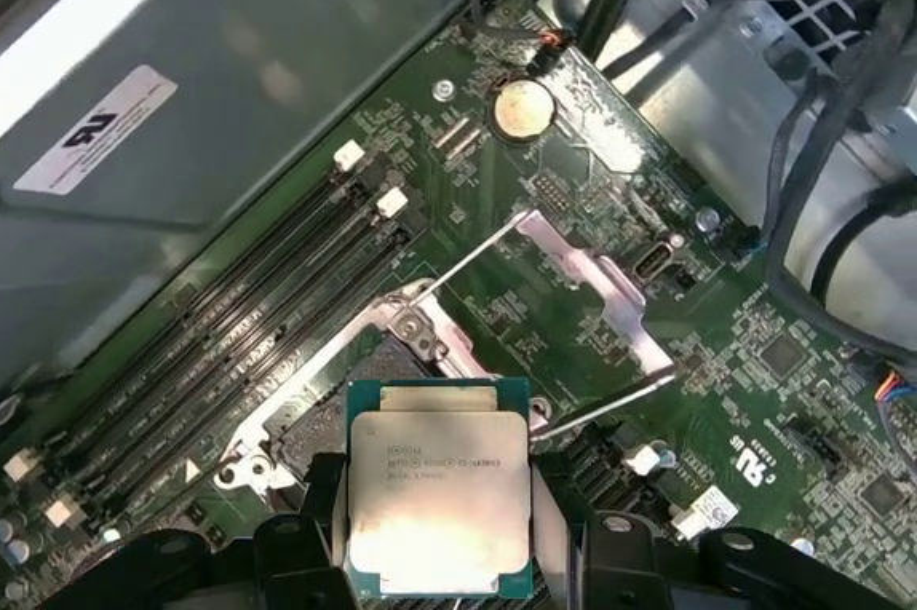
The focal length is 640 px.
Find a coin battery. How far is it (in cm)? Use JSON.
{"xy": [521, 110], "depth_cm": 21.3}
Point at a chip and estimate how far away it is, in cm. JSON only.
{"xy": [432, 507], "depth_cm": 14.9}
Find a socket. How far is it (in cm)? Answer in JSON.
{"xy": [385, 363], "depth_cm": 21.4}
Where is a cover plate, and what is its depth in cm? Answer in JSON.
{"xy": [617, 304], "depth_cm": 21.6}
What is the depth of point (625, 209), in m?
0.22
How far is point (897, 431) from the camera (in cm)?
21.5
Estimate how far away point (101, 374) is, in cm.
21.9
